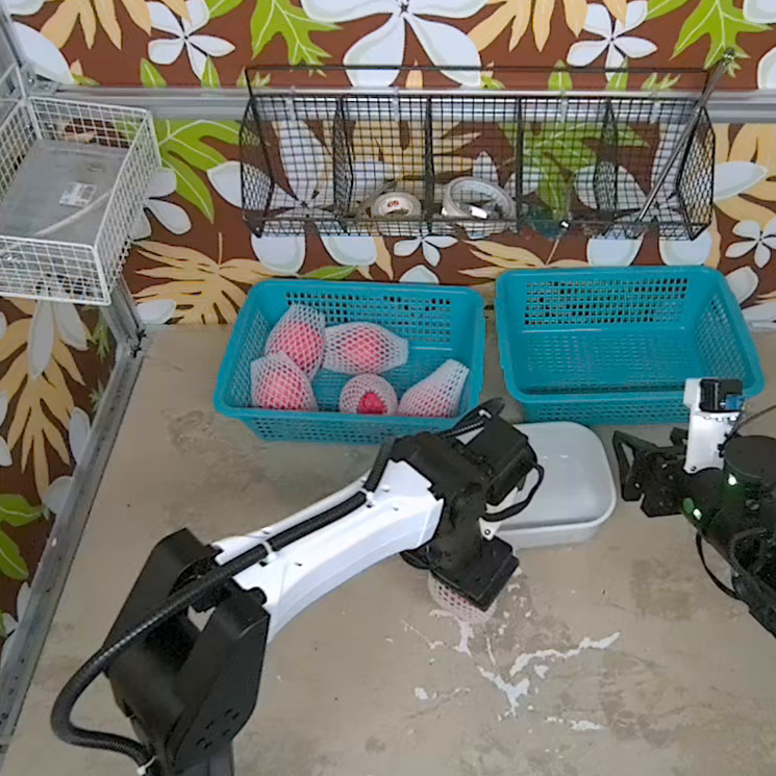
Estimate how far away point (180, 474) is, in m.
1.08
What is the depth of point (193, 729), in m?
0.46
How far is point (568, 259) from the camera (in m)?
1.17
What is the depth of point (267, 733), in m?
0.84
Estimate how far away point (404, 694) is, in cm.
86.8
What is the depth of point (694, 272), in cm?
119.0
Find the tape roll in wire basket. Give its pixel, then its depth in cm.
(390, 203), 98.0 cm
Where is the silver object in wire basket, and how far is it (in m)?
(477, 196), 1.008 m
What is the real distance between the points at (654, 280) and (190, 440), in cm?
73.4
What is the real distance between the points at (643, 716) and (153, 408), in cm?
79.5
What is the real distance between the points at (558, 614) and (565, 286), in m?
0.50
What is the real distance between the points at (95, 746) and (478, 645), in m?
0.49
